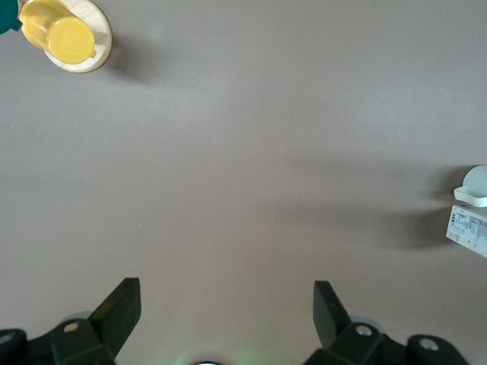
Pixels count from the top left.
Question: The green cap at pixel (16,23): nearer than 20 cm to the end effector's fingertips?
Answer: no

